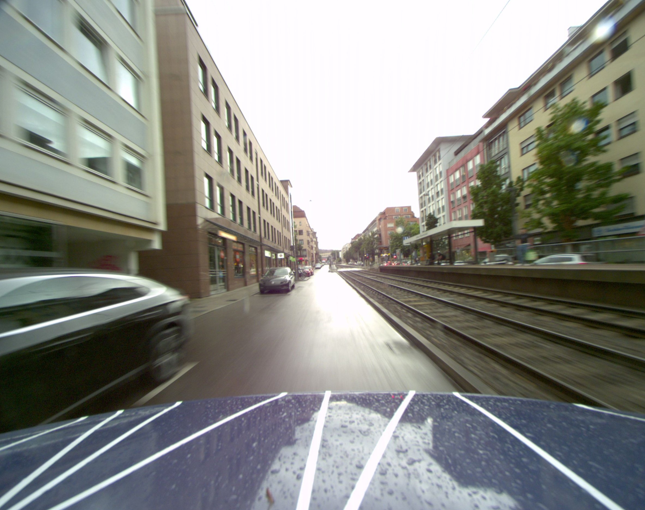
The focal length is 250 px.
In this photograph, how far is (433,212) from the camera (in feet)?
151

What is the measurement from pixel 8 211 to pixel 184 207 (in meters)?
7.67

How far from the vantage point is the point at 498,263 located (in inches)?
572

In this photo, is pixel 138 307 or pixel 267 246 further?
pixel 267 246

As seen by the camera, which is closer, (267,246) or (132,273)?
(132,273)

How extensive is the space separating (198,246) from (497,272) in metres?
14.4

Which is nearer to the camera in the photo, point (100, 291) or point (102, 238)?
point (100, 291)

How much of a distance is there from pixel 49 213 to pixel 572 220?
86.0ft

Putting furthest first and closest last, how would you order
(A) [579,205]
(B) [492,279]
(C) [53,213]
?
(A) [579,205] > (B) [492,279] > (C) [53,213]

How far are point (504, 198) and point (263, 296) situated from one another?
23029 millimetres

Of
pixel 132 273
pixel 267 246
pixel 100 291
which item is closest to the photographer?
pixel 100 291

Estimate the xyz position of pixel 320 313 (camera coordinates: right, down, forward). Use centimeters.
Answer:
(-6, 203, 849)

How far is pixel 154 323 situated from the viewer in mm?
3319

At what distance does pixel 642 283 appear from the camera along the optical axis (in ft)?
19.3

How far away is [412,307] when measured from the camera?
28.6 feet

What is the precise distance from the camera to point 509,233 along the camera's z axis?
23772 mm

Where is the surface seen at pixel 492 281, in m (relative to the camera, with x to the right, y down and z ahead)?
(8.79, 1.37, 12.53)

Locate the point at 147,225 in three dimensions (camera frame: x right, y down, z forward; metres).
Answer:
(-6.16, -1.01, 9.01)

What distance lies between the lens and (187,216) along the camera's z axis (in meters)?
12.8

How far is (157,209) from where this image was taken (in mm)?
9667

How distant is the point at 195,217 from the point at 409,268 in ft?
60.7

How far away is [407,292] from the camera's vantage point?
40.6 ft

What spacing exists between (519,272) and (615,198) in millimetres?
11582
